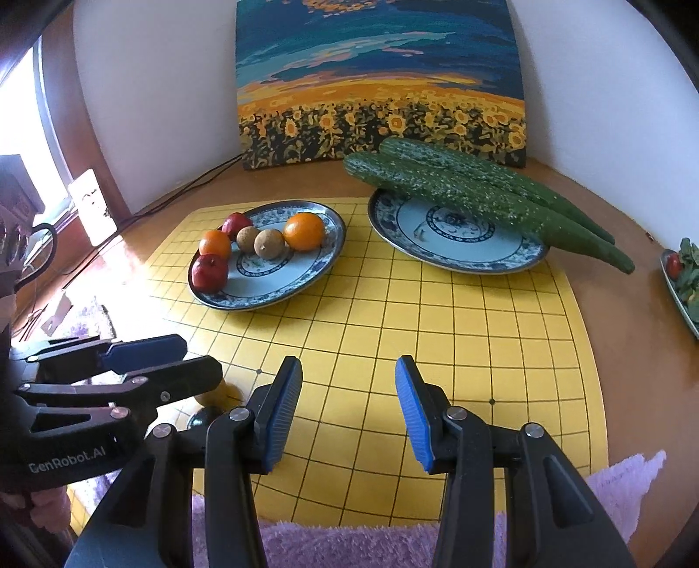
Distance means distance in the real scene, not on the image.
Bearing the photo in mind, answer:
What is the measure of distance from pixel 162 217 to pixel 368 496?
493 millimetres

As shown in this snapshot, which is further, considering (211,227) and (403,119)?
(403,119)

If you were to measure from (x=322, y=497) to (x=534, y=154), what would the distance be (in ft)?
1.890

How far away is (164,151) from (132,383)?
0.552m

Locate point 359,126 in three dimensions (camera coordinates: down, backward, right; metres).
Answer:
(-0.263, -0.365, 0.015)

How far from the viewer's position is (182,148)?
1.383 feet

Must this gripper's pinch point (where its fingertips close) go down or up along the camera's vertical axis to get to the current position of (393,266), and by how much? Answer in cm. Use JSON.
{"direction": "up", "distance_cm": 5.8}

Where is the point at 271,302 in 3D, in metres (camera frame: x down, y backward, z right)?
(0.006, -0.179, -0.053)

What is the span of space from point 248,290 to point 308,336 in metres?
0.069

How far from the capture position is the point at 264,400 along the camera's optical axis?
0.087m

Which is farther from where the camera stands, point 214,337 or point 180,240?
point 180,240

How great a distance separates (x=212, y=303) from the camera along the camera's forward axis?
18.8 cm

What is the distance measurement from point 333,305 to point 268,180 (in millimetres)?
290

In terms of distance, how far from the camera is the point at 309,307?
19.2 centimetres

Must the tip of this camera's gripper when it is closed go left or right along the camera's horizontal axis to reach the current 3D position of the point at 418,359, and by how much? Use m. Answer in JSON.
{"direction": "right", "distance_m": 0.040}

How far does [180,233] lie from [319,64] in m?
0.343

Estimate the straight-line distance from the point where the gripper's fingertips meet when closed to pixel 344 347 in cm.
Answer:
3.8

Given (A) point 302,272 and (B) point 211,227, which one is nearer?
(A) point 302,272

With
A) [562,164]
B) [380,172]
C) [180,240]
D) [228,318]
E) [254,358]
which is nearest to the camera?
[254,358]

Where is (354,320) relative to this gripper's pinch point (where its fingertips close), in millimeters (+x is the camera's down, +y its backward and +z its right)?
(-19, -51, 2)

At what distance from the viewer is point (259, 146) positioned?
0.404 meters

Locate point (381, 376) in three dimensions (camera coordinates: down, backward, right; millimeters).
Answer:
(48, -151, 18)

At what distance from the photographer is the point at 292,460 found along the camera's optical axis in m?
0.121

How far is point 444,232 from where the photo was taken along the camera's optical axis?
225mm

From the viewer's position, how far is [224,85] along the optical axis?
37.7 centimetres

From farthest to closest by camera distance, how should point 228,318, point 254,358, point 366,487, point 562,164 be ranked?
1. point 562,164
2. point 228,318
3. point 254,358
4. point 366,487

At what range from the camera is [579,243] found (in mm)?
150
